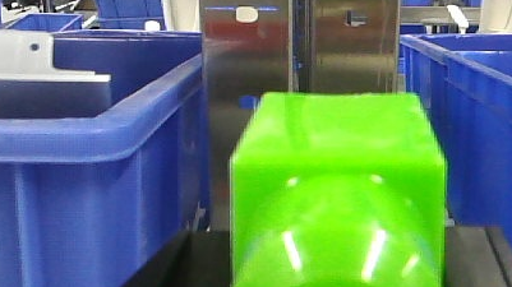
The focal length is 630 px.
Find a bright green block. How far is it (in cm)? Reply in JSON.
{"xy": [337, 235], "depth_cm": 8.1}
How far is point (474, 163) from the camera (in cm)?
50.0
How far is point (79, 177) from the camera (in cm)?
26.1
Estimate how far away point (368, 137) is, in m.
0.10
